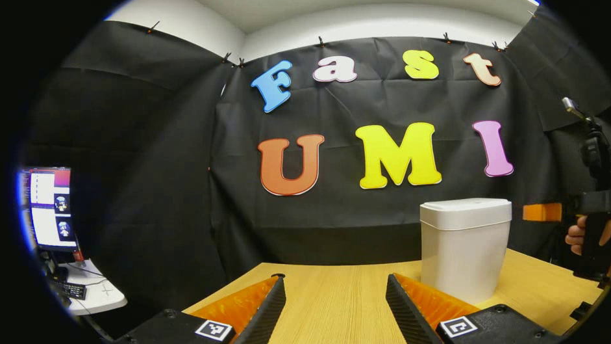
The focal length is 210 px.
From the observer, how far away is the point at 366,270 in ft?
1.994

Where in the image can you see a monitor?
[47,207]

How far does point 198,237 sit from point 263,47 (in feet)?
4.145

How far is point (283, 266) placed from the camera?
0.715 metres

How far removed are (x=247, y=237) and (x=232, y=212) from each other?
0.138 meters

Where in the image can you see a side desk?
[97,296]

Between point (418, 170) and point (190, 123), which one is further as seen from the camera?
point (190, 123)

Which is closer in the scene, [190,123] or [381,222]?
[381,222]

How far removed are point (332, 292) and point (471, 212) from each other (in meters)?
0.421

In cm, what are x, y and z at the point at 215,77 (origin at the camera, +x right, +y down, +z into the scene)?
(-52.0, -60.9, 97.9)

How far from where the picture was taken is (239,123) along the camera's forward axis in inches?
37.68

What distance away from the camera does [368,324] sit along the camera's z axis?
0.297 m

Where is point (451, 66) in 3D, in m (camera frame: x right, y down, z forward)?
(0.725, -0.674, 0.757)

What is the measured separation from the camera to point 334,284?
1.711 ft

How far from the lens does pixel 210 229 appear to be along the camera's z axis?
32.84 inches

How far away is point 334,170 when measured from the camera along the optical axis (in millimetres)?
818

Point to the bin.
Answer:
(464, 260)

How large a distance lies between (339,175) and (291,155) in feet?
0.749

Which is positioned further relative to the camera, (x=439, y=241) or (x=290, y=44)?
(x=290, y=44)

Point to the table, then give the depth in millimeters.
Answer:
(334,337), 268 millimeters

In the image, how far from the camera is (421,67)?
31.78 inches
